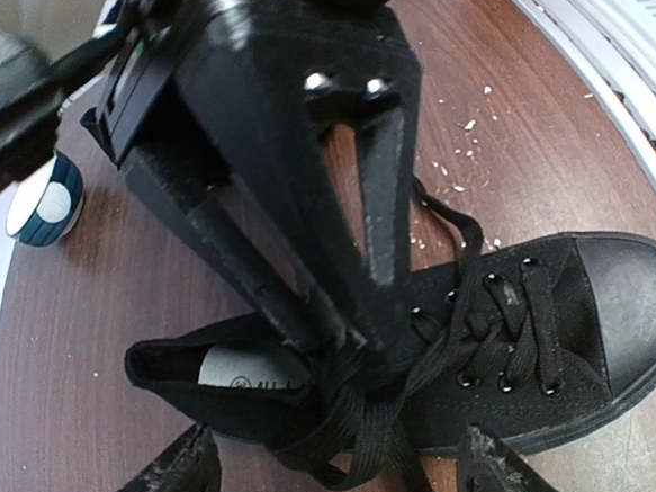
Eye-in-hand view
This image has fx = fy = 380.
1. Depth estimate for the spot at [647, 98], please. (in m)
Close to 0.174 metres.
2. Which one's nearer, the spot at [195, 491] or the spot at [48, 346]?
The spot at [195, 491], I think.
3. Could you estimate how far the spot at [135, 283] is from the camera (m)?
The depth is 0.281 metres.
